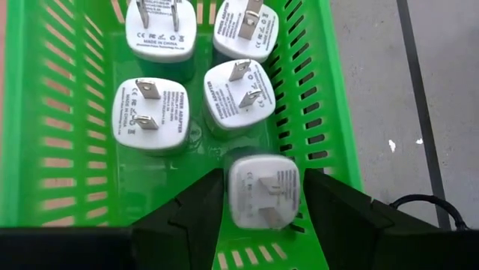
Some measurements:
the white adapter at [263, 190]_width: 3 centimetres.
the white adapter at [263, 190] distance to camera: 9 centimetres.
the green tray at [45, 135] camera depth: 8 centimetres.
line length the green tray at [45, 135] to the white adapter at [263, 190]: 8 centimetres.
